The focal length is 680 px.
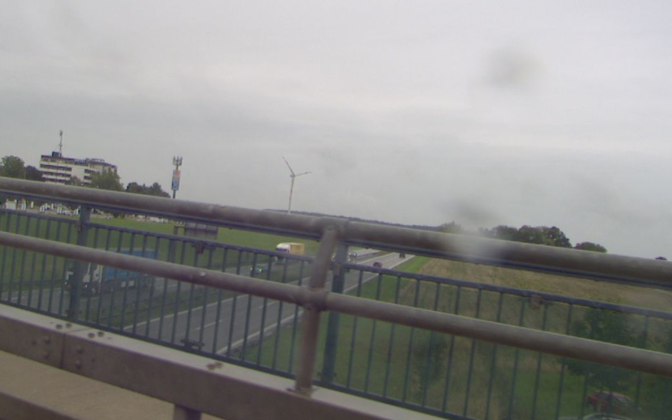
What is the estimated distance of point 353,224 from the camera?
243cm

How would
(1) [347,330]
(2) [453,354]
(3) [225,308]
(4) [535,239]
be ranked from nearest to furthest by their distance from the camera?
(4) [535,239], (2) [453,354], (1) [347,330], (3) [225,308]

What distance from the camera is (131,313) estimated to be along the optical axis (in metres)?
5.60

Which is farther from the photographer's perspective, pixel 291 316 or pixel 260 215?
pixel 291 316

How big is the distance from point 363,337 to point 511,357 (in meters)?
0.97

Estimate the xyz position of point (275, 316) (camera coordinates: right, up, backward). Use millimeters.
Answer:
(-467, -776, -5152)

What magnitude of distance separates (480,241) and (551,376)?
8.33 feet

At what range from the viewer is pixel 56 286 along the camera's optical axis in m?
5.96

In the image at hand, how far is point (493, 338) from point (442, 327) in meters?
0.33

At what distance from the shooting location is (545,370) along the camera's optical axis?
4.51 meters

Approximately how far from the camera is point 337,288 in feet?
7.89

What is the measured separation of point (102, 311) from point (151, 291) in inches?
20.7

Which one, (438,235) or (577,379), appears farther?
(577,379)

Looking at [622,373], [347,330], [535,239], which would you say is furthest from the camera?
[347,330]

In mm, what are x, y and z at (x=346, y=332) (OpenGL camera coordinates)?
(60, -854, -4996)

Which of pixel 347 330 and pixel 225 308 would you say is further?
pixel 225 308

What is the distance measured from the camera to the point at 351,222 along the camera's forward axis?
244cm

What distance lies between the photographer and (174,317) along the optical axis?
17.8ft

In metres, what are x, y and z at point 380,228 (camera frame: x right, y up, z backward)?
(0.14, -0.06, -2.43)

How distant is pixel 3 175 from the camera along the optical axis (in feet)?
9.78

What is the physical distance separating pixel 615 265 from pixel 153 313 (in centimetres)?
418

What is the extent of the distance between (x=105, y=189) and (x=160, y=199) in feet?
0.79

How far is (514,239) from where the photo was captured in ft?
7.37
